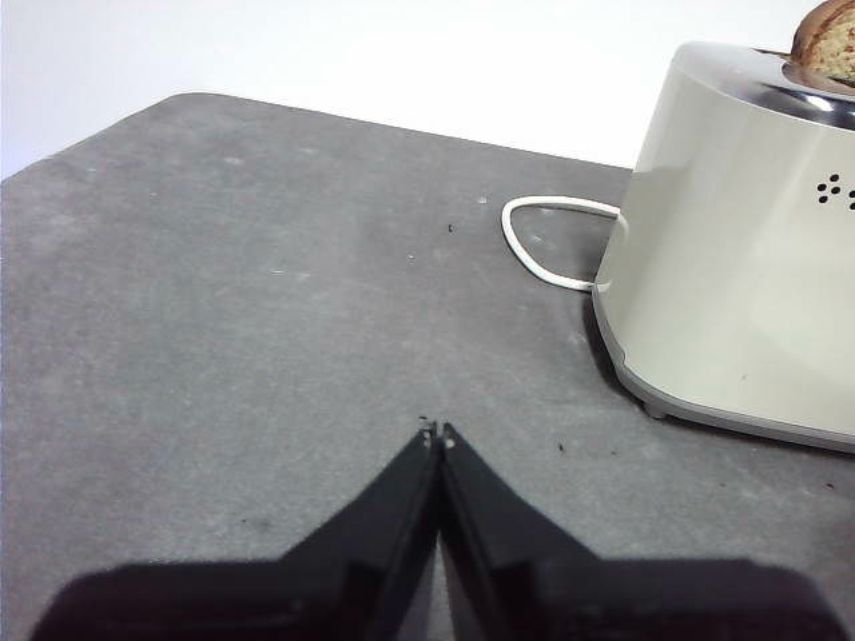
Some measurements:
Q: Give the two-axis move, ignoring depth, that centers the gripper on the bread. Use m.
A: 0.202 metres to the right / 0.096 metres up
Q: How far does the TCP still need to travel forward to reach the level of the toaster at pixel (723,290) (m)?
A: 0.163 metres
Q: What's the camera depth reading for the bread (m)?
A: 0.317 metres
Q: Do we move right or left to line up with the toaster?
A: right
